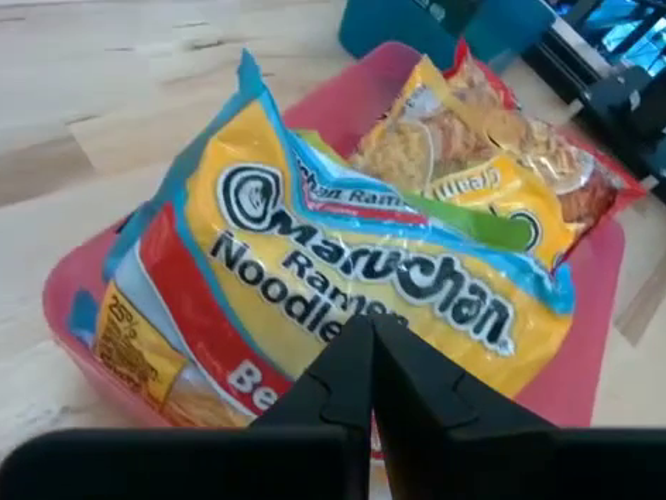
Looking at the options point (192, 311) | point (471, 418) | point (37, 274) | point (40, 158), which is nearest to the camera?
point (471, 418)

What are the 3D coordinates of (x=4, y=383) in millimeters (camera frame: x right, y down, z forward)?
(-124, 50, 170)

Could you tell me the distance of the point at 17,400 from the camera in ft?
0.55

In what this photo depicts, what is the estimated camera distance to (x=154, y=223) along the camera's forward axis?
12.8 centimetres

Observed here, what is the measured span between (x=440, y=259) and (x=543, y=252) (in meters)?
0.12

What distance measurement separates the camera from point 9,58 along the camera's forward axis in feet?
0.81

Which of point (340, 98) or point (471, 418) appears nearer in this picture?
point (471, 418)

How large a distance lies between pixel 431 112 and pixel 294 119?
70mm

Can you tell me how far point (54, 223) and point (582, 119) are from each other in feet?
1.64

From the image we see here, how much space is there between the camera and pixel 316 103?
0.22 m

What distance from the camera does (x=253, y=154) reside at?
13.3 centimetres

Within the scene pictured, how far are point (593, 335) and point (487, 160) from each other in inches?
3.93

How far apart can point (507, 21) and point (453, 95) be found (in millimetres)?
281

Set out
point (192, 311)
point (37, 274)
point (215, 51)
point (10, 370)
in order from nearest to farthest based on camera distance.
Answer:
point (192, 311) < point (10, 370) < point (37, 274) < point (215, 51)

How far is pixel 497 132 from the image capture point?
247 millimetres

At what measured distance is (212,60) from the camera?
308mm

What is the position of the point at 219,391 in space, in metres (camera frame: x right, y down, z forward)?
(-0.032, 0.039, 0.126)

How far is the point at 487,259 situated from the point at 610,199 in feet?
0.53

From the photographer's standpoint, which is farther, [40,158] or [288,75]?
[288,75]

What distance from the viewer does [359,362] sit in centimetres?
7.9

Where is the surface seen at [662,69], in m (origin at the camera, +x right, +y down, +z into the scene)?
(0.321, -0.175, 0.441)

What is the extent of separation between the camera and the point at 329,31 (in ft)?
1.26

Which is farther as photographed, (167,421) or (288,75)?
(288,75)
